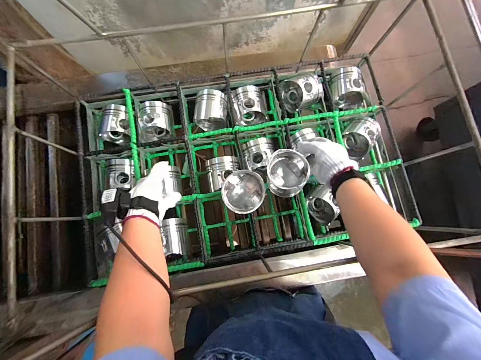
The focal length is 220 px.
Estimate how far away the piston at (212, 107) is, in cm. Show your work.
Edge pixels: (209, 88), (209, 131)
Physical size ≈ 12.1 cm
Apparent size = 131 - 88 = 43 px
Depth = focal length · physical size / apparent size = 220 · 12.1 / 43 = 61.9 cm
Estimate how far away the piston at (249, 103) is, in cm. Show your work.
Edge pixels: (249, 85), (249, 126)
Physical size ≈ 11.5 cm
Apparent size = 126 - 85 = 41 px
Depth = focal length · physical size / apparent size = 220 · 11.5 / 41 = 61.7 cm
